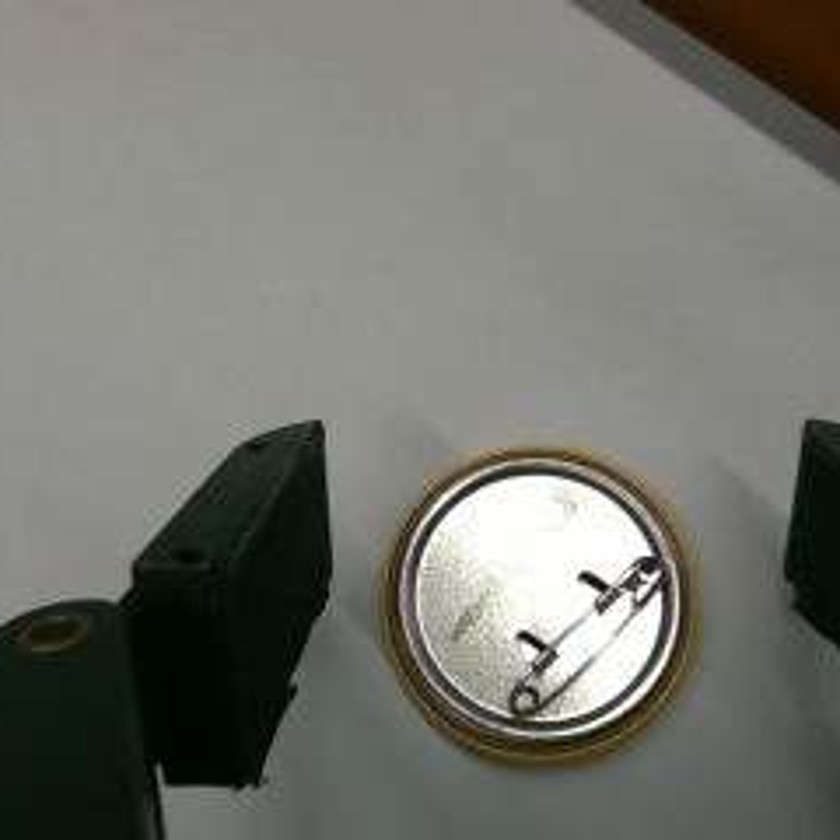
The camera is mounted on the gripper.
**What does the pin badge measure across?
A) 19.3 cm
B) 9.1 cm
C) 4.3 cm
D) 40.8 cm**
C) 4.3 cm

